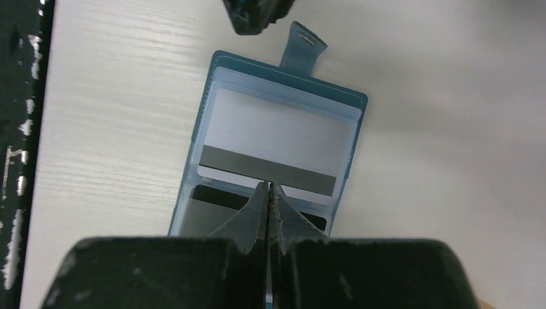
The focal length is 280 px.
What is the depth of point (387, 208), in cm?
19.6
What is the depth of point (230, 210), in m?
0.169
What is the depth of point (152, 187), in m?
0.172
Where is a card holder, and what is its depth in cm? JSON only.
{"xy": [279, 120], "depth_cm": 17.2}
